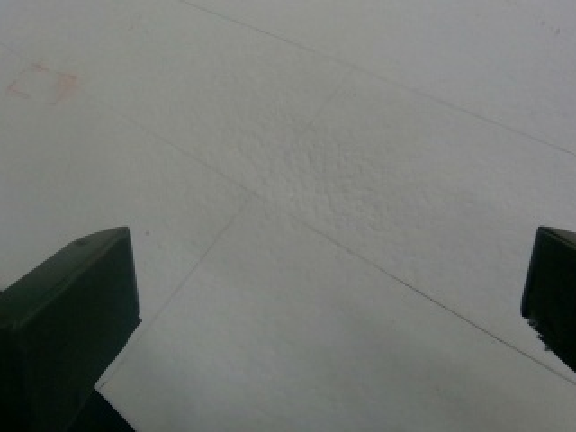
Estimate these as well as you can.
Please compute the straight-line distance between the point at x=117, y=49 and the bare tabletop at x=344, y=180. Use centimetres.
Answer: about 17.9 cm
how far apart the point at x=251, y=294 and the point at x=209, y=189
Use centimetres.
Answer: about 5.9 cm
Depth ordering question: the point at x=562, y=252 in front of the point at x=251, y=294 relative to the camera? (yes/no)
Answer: yes
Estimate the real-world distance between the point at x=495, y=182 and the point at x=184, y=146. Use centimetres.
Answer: about 15.8 cm
